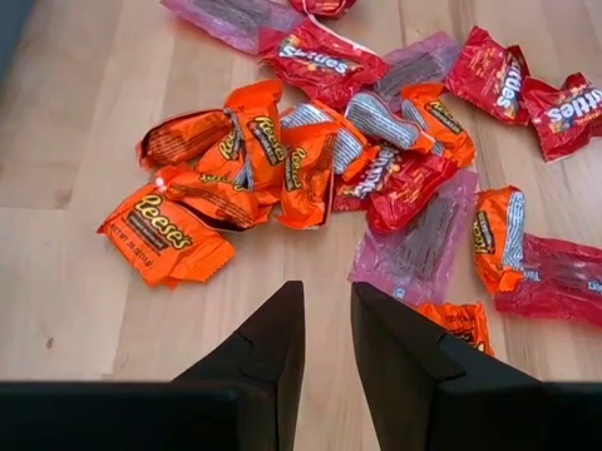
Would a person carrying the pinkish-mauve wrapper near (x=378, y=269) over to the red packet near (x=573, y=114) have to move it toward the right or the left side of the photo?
Right

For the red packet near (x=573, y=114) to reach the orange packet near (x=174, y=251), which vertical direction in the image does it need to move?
Down

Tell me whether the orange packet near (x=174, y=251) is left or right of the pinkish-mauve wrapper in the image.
Left

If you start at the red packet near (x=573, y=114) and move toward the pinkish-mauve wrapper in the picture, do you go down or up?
Down

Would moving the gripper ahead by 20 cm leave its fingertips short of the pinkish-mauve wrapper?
No

